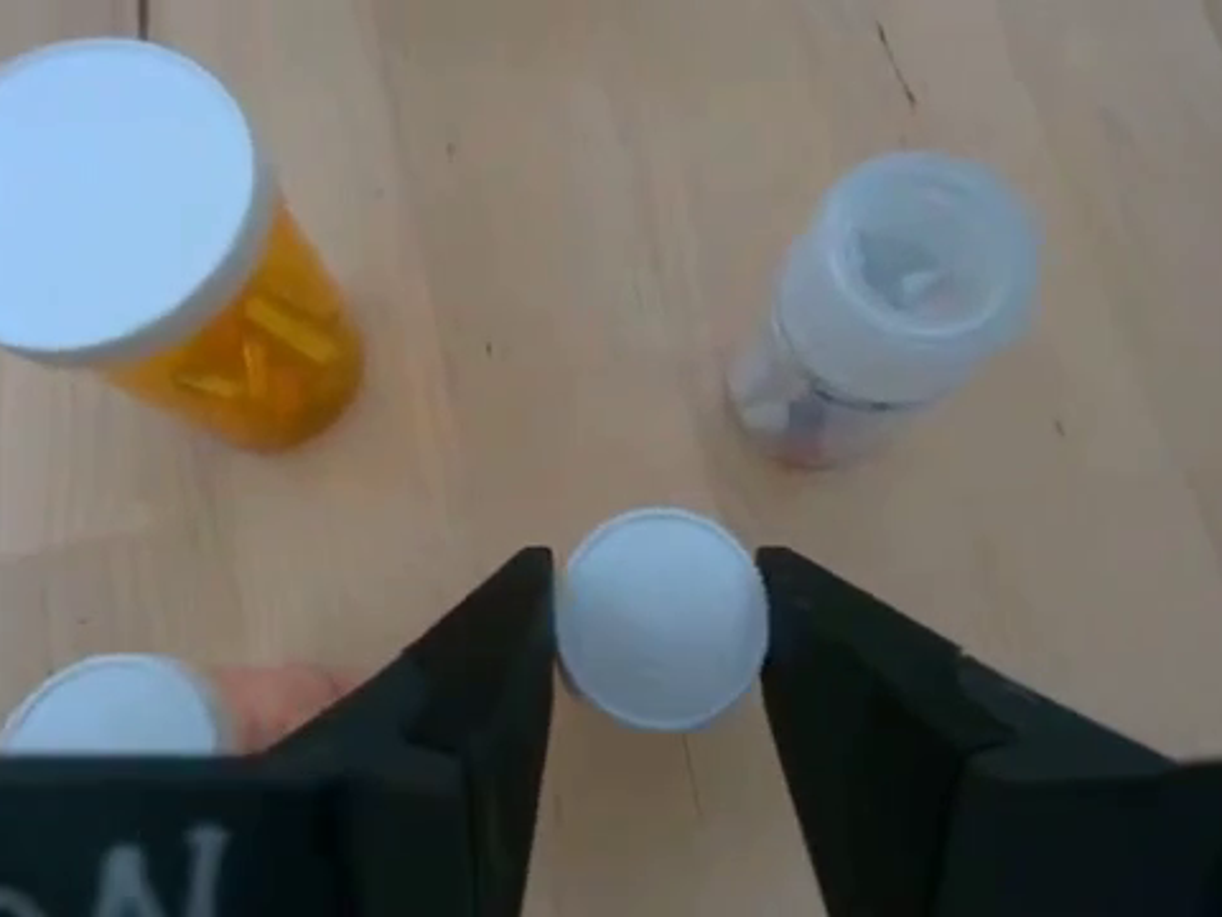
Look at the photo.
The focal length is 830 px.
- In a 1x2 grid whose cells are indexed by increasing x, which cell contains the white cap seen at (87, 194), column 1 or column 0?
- column 0
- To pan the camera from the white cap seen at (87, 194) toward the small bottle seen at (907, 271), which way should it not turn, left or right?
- left
